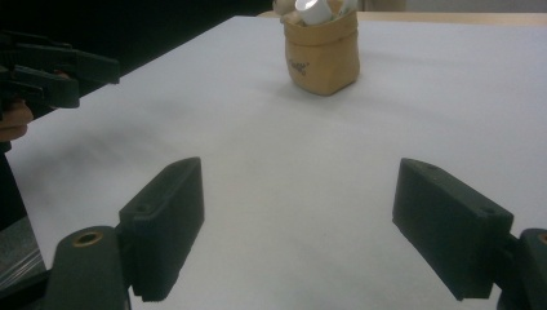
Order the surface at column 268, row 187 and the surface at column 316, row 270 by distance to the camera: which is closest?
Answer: the surface at column 316, row 270
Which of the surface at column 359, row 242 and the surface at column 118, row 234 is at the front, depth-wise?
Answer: the surface at column 118, row 234
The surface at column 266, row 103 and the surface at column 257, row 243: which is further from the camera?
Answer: the surface at column 266, row 103
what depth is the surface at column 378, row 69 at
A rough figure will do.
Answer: 0.32 m
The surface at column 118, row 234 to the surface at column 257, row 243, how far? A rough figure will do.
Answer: 0.13 m
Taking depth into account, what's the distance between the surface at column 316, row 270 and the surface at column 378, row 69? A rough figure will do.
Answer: 0.25 m
